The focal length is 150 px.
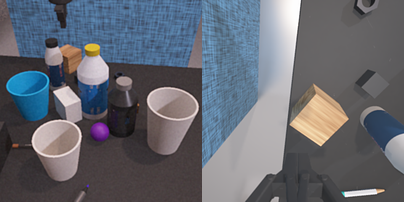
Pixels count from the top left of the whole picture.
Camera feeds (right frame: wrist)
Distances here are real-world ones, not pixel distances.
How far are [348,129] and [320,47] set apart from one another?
150 mm

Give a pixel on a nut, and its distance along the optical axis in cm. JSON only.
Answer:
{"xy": [363, 9], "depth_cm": 18.8}

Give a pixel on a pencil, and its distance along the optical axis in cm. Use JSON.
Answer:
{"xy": [362, 192], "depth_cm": 30.8}

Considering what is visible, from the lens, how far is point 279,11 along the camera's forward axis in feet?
2.75

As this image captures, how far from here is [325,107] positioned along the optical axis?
0.621ft

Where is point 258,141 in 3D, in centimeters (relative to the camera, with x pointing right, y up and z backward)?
(-35.7, -32.6, -115.3)

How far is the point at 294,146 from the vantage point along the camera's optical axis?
0.910ft

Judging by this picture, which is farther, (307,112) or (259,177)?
(259,177)

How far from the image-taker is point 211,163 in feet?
4.04

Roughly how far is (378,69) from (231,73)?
1.757 ft

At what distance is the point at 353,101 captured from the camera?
0.25 metres

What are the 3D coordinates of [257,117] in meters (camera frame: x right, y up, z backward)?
(-0.339, -0.122, -1.077)

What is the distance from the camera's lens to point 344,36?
0.21 metres

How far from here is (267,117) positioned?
1.08 meters

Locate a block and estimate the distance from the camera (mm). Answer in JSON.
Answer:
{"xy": [372, 83], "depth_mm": 208}

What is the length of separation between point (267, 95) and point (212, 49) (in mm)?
597

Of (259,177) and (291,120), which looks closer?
(291,120)

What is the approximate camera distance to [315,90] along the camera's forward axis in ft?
0.64

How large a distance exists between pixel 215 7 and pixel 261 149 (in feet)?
3.33

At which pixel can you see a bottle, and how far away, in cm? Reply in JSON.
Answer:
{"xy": [400, 146], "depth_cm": 16.1}

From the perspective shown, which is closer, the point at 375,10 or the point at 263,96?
the point at 375,10

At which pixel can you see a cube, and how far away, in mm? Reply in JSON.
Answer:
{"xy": [317, 115], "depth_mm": 193}
